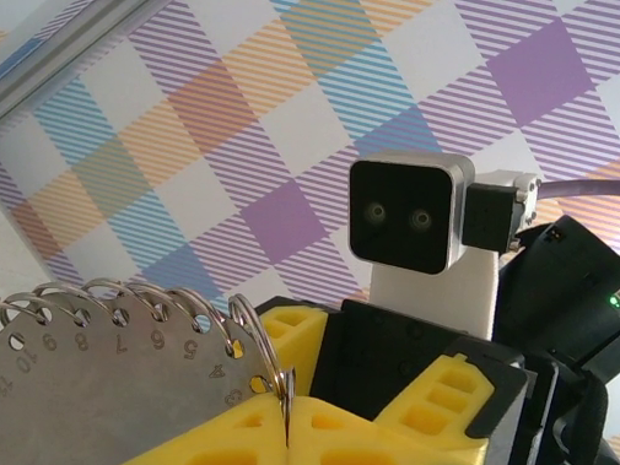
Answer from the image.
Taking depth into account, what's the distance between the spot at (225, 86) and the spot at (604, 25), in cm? about 43.6 cm
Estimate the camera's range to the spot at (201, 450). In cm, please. about 7.0 cm
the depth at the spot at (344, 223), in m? about 0.637 m
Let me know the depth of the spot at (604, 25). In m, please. about 0.545 m
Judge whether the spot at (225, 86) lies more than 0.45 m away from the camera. yes
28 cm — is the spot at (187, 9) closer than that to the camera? no
